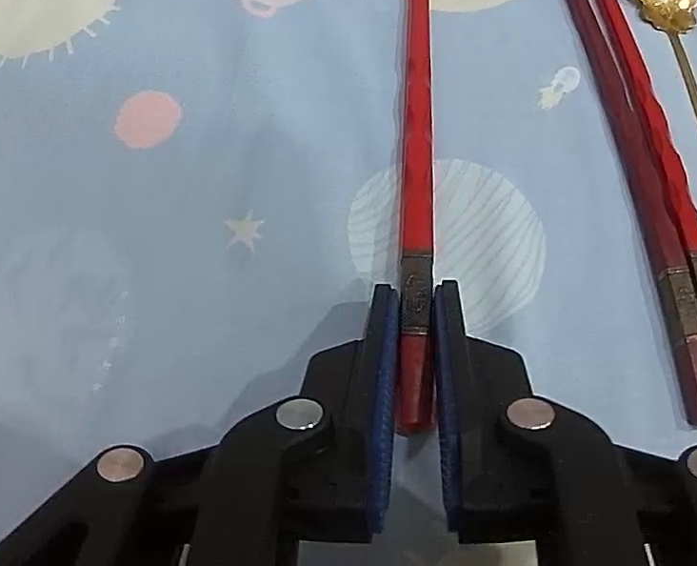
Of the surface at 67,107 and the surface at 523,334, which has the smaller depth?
the surface at 523,334
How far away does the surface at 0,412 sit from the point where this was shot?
roughly 0.124 m
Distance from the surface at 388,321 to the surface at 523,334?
roughly 0.038 m
